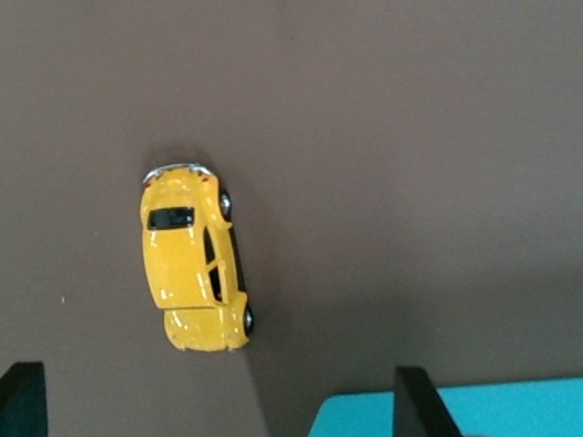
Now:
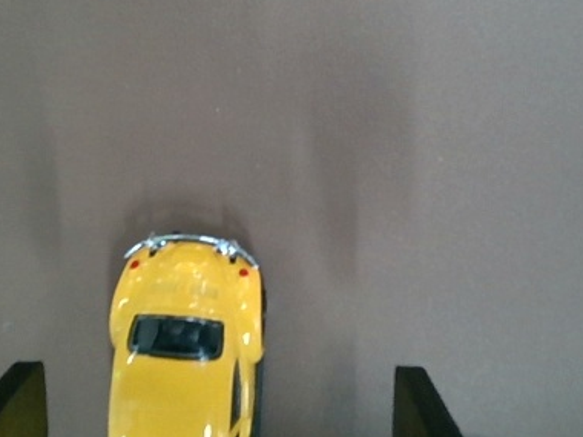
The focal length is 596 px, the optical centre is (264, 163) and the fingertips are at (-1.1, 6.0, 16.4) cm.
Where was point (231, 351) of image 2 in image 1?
[201, 222]
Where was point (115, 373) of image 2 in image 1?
[146, 242]
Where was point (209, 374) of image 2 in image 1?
[189, 235]
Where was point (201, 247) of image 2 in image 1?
[182, 170]
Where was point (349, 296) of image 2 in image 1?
[274, 186]
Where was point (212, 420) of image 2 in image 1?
[197, 259]
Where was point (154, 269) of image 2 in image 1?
[158, 185]
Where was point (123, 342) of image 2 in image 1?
[145, 226]
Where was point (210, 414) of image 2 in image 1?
[195, 256]
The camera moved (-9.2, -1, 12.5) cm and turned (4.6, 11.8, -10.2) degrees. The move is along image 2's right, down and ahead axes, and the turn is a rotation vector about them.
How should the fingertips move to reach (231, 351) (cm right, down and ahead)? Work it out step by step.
Match in image 1: (201, 222)
Lens distortion: small
With the camera's turn undone = (201, 222) rotated by (-4.6, -11.8, 10.2) degrees = (57, 250)
Parallax in x = 57 - 231 = -174 px
Pixels from centre = 57 - 264 = -207 px
Depth = (focal length * move right - pixels from centre * move ahead) / parallax = (596 * (-9.2) - (-207) * 12.5) / (-174) = (-5483.2 - (-2587.5)) / (-174) = -2895.7 / (-174) = 16.6 cm
Right of the camera = (x - centre x) * depth / focal length = (231 - 264) * 16.6 / 596 = -0.9 cm
Down from the camera = (y - centre y) * depth / focal length = (351 - 163) * 16.6 / 596 = 5.2 cm
Offset = (right, down, depth) - fingertips = (-0.9, 5.2, 16.6) - (-1.1, 6.0, 16.4) = (0.2, -0.8, 0.2) cm
Would the fingertips close on that exact spot? yes
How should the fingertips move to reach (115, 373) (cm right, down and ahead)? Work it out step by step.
Match in image 1: (146, 242)
Lens distortion: small
With the camera's turn undone = (146, 242) rotated by (-4.6, -11.8, 10.2) degrees = (-9, 263)
Parallax in x = -9 - 115 = -124 px
Pixels from centre = -9 - 264 = -273 px
Depth = (focal length * move right - pixels from centre * move ahead) / parallax = (596 * (-9.2) - (-273) * 12.5) / (-124) = (-5483.2 - (-3412.5)) / (-124) = -2070.7 / (-124) = 16.7 cm
Right of the camera = (x - centre x) * depth / focal length = (115 - 264) * 16.7 / 596 = -4.2 cm
Down from the camera = (y - centre y) * depth / focal length = (373 - 163) * 16.7 / 596 = 5.9 cm
Offset = (right, down, depth) - fingertips = (-4.2, 5.9, 16.7) - (-1.1, 6.0, 16.4) = (-3.1, -0.1, 0.3) cm
Would the fingertips close on that exact spot? maybe
